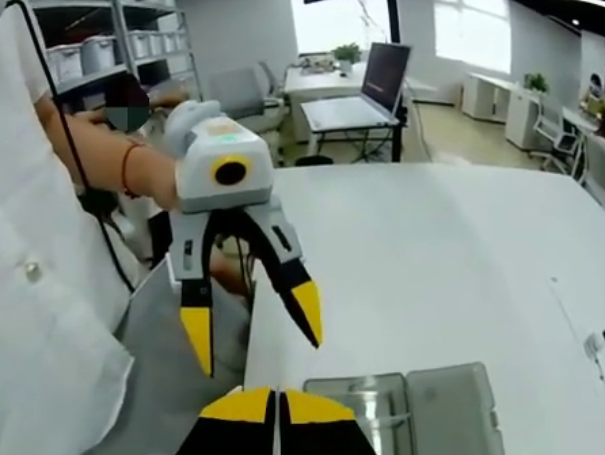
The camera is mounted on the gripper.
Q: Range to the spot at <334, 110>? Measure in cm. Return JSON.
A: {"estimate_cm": 92.0}
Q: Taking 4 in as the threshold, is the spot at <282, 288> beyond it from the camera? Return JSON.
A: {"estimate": true}
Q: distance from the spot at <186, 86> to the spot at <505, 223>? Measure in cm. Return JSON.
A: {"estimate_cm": 344.1}
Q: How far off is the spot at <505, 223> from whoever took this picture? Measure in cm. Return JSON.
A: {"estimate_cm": 56.0}
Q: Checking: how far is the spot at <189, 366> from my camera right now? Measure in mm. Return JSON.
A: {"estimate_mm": 301}
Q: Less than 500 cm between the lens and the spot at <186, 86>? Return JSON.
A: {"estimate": true}
